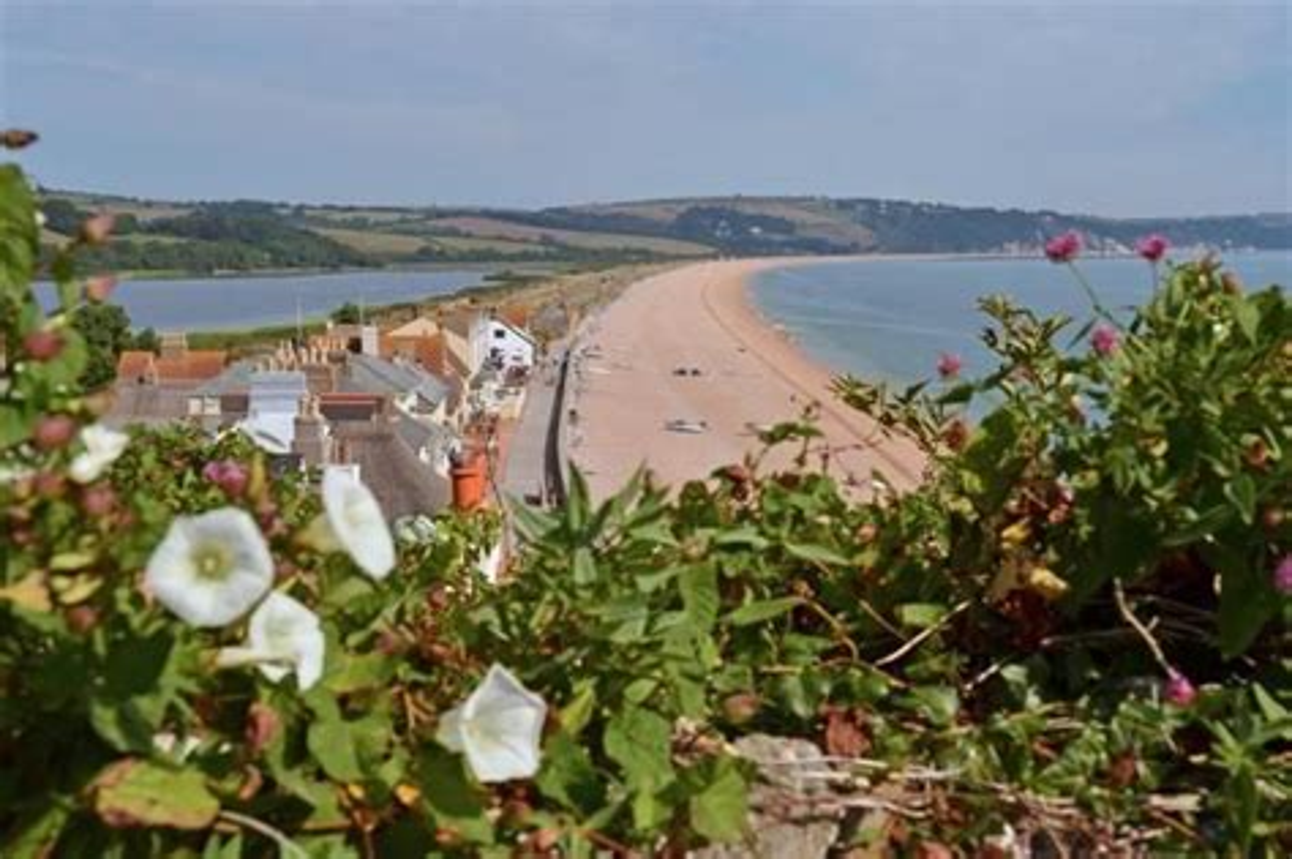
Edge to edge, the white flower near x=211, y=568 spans 6cm.
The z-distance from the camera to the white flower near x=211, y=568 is 115cm.
